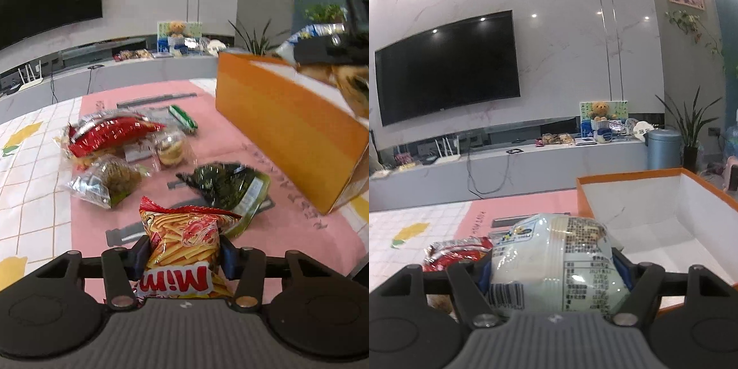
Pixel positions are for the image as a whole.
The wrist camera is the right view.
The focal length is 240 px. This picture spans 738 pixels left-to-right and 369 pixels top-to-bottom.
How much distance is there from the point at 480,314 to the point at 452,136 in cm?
191.8

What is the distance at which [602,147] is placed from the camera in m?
1.600

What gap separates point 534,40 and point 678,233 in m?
1.681

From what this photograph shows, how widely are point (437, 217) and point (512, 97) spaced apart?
49.16 inches

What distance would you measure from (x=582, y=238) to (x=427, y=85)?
1.884m

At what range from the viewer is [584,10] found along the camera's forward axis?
146.7 centimetres

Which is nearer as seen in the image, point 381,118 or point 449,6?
point 449,6

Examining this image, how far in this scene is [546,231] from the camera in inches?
3.87

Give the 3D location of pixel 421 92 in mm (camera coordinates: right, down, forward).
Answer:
(-1000, -705, 1528)

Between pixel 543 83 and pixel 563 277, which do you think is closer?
pixel 563 277

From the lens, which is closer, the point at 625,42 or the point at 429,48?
the point at 429,48

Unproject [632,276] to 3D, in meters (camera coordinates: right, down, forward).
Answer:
(0.032, 0.037, 0.088)

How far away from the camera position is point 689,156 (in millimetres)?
1688

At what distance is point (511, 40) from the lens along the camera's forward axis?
1451 millimetres

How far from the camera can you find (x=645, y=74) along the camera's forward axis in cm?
167.6

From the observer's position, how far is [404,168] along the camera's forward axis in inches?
66.09

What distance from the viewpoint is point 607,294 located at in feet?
0.259

